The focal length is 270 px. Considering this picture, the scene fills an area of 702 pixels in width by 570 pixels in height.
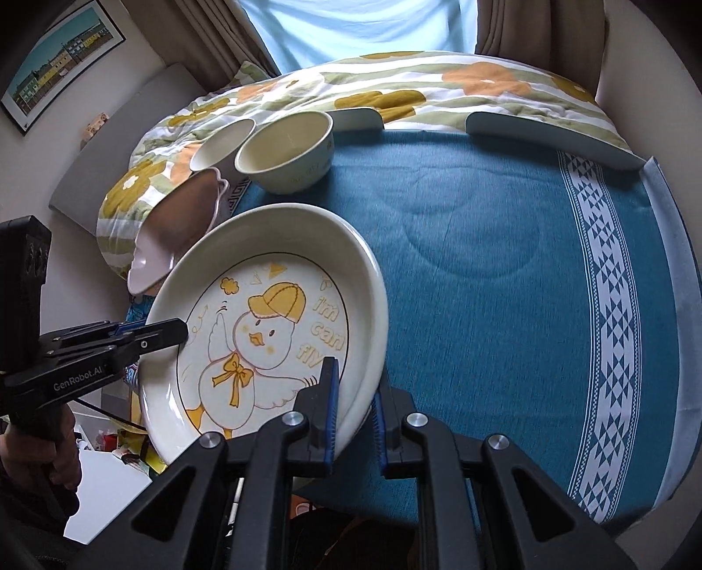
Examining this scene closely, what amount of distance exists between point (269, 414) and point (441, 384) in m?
0.11

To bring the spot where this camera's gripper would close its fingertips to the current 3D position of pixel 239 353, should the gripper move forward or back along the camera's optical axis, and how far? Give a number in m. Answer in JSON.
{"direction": "forward", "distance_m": 0.024}

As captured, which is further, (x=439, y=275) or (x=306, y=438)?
(x=439, y=275)

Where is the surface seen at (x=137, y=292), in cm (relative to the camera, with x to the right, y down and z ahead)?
(-21.5, -0.6, 20.8)

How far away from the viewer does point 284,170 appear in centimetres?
22.9

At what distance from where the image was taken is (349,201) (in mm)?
258

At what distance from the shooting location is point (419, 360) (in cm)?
18.3

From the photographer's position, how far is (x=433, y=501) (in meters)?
0.05

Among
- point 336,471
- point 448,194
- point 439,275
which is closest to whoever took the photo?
point 336,471

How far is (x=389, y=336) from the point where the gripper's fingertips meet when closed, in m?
0.07

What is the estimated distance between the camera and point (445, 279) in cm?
20.1

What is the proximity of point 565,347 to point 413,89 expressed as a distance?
805 mm

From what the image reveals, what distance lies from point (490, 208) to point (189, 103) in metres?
1.67

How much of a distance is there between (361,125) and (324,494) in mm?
388

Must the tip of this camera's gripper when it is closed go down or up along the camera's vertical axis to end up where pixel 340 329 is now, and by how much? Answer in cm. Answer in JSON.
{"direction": "up", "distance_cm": 2.1}

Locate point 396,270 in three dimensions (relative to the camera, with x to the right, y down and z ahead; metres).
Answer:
(0.036, -0.023, 0.215)

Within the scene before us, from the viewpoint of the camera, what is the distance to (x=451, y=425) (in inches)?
6.23

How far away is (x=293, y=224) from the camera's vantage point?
0.514ft

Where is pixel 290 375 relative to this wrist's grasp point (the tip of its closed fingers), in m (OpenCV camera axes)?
(-0.033, 0.004, 0.007)

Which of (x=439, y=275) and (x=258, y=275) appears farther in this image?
(x=439, y=275)

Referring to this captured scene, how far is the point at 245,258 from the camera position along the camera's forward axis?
0.18m

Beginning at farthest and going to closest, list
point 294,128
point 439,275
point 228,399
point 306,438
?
1. point 294,128
2. point 439,275
3. point 228,399
4. point 306,438

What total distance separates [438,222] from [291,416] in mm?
203

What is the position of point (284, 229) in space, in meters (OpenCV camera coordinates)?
(-0.042, -0.043, 0.161)

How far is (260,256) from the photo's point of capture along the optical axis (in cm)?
17.6

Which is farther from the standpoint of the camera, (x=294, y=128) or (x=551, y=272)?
(x=294, y=128)

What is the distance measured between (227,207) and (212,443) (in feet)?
0.82
